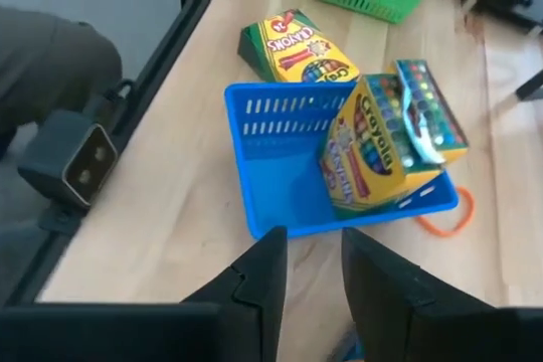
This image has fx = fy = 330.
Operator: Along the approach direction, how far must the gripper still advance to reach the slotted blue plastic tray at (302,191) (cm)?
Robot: 15.5
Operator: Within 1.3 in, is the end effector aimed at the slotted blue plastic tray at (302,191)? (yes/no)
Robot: no
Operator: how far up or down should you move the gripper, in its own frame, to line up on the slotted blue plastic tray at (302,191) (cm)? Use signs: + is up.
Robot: -4.6
